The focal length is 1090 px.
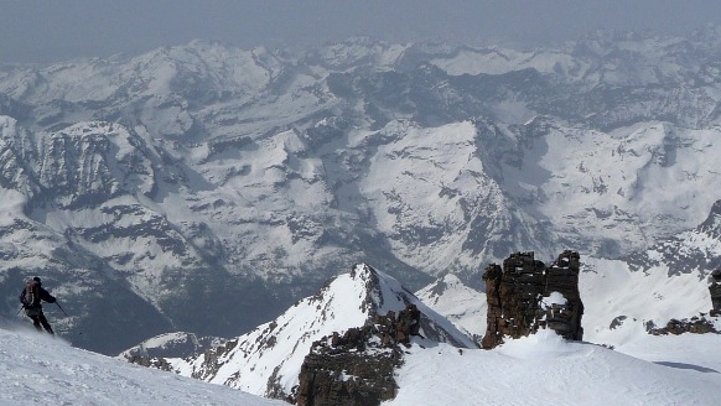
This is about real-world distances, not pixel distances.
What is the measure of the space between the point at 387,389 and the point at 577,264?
11.0 metres

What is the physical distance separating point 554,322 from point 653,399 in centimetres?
723

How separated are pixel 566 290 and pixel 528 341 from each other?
3620 millimetres

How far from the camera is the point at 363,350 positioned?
140 feet

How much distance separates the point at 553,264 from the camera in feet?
151

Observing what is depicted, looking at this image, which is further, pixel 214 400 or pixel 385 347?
pixel 385 347

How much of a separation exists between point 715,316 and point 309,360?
816 inches

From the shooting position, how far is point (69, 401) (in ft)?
62.4

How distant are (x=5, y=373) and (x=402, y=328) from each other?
992 inches

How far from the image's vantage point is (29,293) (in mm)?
32781

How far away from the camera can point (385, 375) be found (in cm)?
4101

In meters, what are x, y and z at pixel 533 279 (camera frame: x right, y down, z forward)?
(7.14, 3.15, 45.08)

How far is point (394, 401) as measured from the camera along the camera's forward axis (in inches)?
1543

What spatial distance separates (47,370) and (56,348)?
164 inches

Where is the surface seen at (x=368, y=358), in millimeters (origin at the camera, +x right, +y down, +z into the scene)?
(313, 6011, 42157)

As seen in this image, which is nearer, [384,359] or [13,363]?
[13,363]

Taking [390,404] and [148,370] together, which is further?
[390,404]

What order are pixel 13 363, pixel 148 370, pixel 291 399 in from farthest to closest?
pixel 291 399
pixel 148 370
pixel 13 363

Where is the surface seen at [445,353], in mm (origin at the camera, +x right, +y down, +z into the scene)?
(3280, 5819, 42128)

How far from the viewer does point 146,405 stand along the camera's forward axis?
20.2m

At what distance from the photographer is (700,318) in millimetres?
50685

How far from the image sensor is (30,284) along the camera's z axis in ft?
108

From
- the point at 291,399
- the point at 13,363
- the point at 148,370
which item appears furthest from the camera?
the point at 291,399
